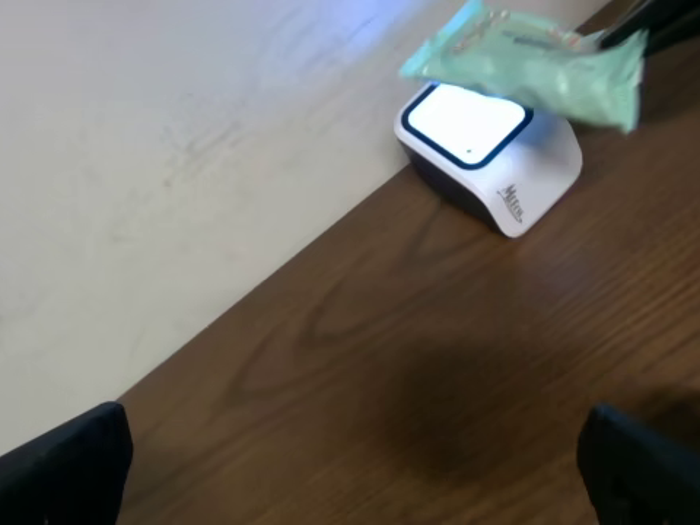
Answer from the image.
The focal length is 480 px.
Along the gripper's pointing direction, the white barcode scanner lies ahead of the fingertips by 27.2 centimetres.
Measured sideways from the fingers, the position of the white barcode scanner is 10.5 centimetres right.
